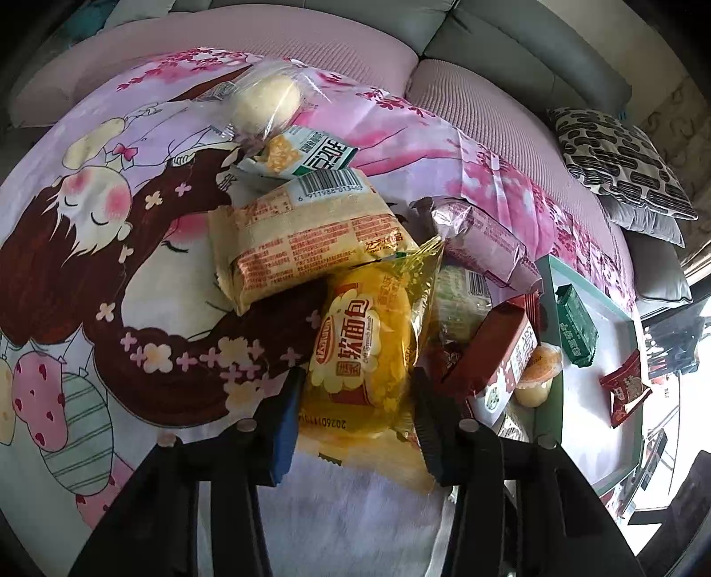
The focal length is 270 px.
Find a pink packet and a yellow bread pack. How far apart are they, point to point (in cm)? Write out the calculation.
Pink packet: at (477, 241), depth ≈ 15.1 cm
Yellow bread pack: at (371, 335), depth ≈ 10.5 cm
Gap in the image plane ≈ 8.5 cm
Depth gap = 15.1 - 10.5 = 4.6 cm
Straight-line distance = sqrt(gap in the image plane^2 + depth gap^2) = sqrt(8.5^2 + 4.6^2) = 9.7 cm
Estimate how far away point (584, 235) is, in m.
0.328
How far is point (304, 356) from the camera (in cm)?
13.5
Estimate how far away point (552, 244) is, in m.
0.256
